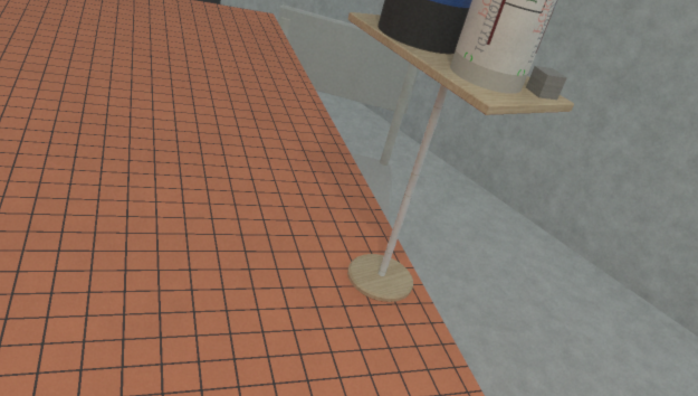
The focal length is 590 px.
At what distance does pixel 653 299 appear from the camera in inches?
92.77

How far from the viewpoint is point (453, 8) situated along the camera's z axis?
0.466 m

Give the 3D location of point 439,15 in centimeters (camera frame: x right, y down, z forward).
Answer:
(7.3, -14.7, 46.6)

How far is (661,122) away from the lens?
2.199m

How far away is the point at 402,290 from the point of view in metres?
0.604

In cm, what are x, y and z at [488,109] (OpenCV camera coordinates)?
(9.8, -6.2, 40.7)

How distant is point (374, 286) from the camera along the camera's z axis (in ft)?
1.963

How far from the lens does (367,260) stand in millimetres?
633

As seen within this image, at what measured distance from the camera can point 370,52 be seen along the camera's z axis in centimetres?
166.3

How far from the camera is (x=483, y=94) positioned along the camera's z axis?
1.384 feet

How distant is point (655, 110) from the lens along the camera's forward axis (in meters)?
2.209
